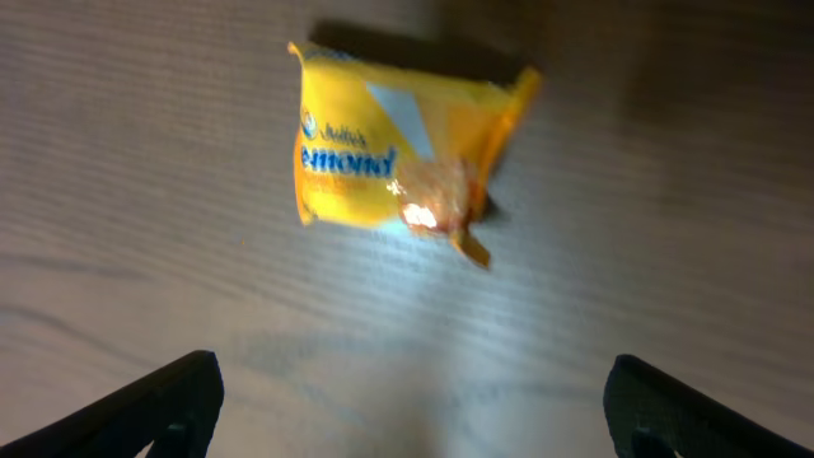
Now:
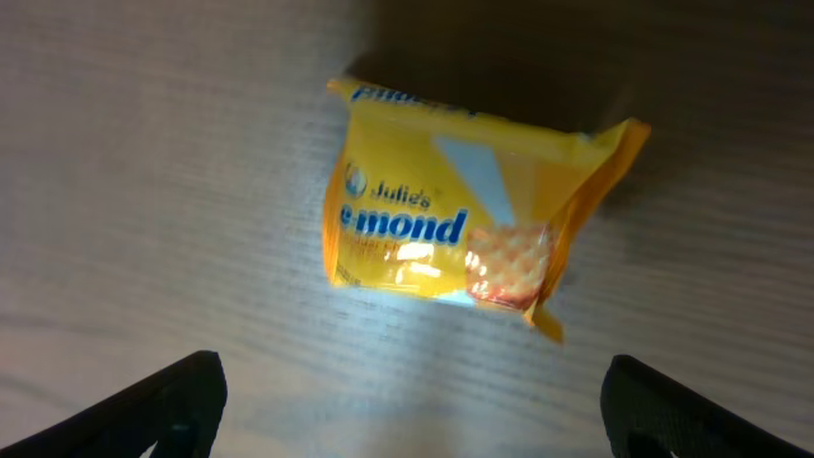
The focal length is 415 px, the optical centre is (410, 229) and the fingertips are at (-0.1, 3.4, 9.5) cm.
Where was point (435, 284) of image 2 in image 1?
[378, 214]
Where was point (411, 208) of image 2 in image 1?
[353, 146]
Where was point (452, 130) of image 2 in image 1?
[382, 80]
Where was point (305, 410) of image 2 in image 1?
[291, 347]
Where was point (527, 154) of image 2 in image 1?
[441, 98]
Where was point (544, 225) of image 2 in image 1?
[459, 160]
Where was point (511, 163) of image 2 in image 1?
[429, 106]
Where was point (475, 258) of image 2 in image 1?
[405, 190]
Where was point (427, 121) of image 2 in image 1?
[363, 73]
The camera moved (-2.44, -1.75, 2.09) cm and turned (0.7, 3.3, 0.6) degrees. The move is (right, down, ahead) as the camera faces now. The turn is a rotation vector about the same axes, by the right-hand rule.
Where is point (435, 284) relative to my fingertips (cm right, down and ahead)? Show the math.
Same point in image 1: (378, 214)
Lens distortion: small
With the camera's turn undone = (378, 214) rotated by (-0.7, -3.3, -0.6) degrees = (354, 219)
Shift in x = 354 − 435 = -81 px
Pixels from centre = 354 − 410 = -56 px
Depth = (focal length × move right − pixels from centre × move ahead) ÷ shift = (415 × (-2.44) − (-56) × 2.09) ÷ (-81) = (-1012.6 − (-117.04)) ÷ (-81) = -895.56 ÷ (-81) = 11.1 cm
Right of the camera = (x − centre x) × depth ÷ focal length = (435 − 410) × 11.1 ÷ 415 = 0.7 cm
Down from the camera = (y − centre y) × depth ÷ focal length = (284 − 229) × 11.1 ÷ 415 = 1.5 cm
From the fingertips = (right, down, depth) − fingertips = (0.7, 1.5, 11.1) − (-0.1, 3.4, 9.5) = (0.8, -1.9, 1.6) cm
Between the fingers? no
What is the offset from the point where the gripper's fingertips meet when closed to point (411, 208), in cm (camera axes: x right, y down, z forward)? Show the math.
Same point in image 1: (353, 146)
Lens distortion: small
With the camera's turn undone = (353, 146) rotated by (-0.7, -3.3, -0.6) degrees = (328, 151)
Shift in x = 328 − 411 = -83 px
Pixels from centre = 328 − 410 = -82 px
Depth = (focal length × move right − pixels from centre × move ahead) ÷ shift = (415 × (-2.44) − (-82) × 2.09) ÷ (-83) = (-1012.6 − (-171.38)) ÷ (-83) = -841.22 ÷ (-83) = 10.1 cm
Right of the camera = (x − centre x) × depth ÷ focal length = (411 − 410) × 10.1 ÷ 415 = 0.0 cm
Down from the camera = (y − centre y) × depth ÷ focal length = (208 − 229) × 10.1 ÷ 415 = -0.5 cm
From the fingertips = (right, down, depth) − fingertips = (0.0, -0.5, 10.1) − (-0.1, 3.4, 9.5) = (0.1, -3.9, 0.6) cm
Between the fingers? no
